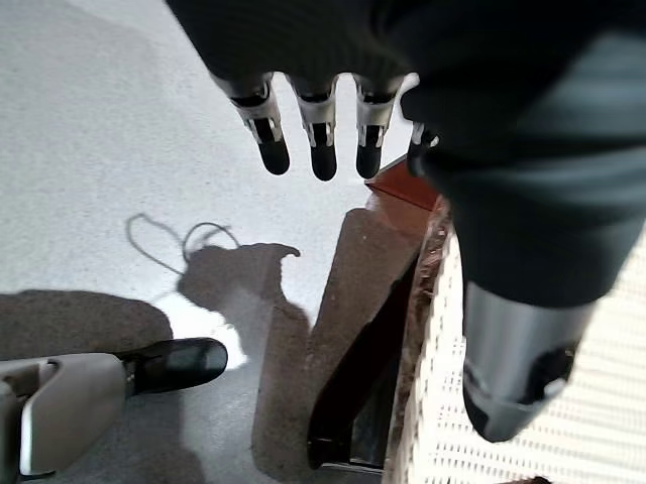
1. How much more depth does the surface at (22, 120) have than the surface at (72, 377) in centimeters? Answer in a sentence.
The depth gap between the surface at (72, 377) and the farther surface at (22, 120) is 21.4 centimeters.
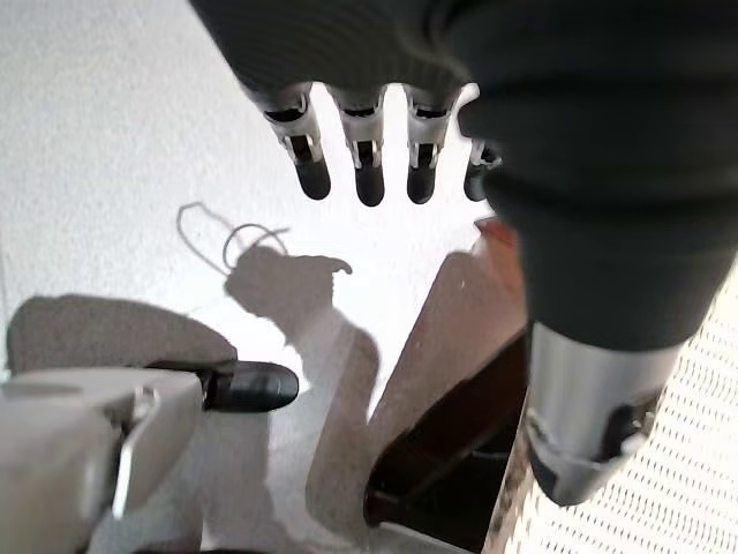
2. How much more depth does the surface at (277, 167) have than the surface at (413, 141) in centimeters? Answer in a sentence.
The depth gap between the surface at (413, 141) and the farther surface at (277, 167) is 39.9 centimeters.
